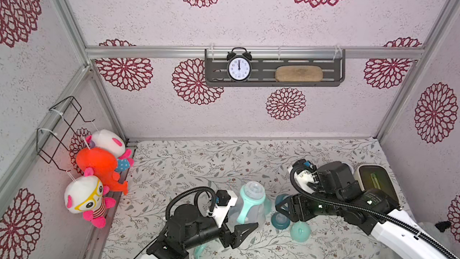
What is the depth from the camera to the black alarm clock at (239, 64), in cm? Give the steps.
Edge pixels: (239, 46), (239, 81)
Actual size: about 12.6 cm
Apparent size = 81 - 46 = 35 px
Focal length: about 270 px
Distance from the camera = focal length * actual size / apparent size = 270 * 12.6 / 35 = 97.2 cm
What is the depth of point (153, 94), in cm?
110.0
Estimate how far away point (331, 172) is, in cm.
57.6
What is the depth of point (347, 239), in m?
0.933
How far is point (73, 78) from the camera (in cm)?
90.7
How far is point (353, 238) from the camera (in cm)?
93.5
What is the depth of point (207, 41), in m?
0.931
